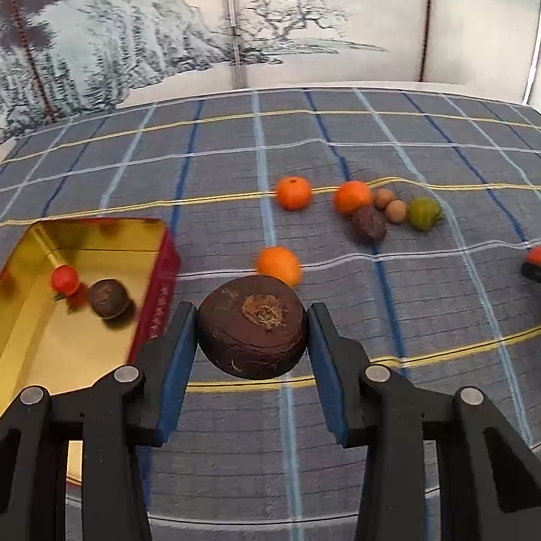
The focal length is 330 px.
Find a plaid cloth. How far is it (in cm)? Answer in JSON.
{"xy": [250, 475], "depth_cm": 17.9}
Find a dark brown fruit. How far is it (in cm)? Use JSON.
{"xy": [250, 326], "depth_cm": 10.1}
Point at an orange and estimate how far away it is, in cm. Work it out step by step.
Position in the image: (276, 261)
Endpoints: (258, 255), (301, 272)
Span in pixels = √((301 - 258)² + (272 - 255)²) = 46 px
Real span ≈ 3.9 cm
Distance = focal length · real span / span in pixels = 330 · 3.9 / 46 = 28.0 cm
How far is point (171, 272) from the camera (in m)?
0.29
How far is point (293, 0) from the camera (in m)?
0.62
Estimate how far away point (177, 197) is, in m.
0.40
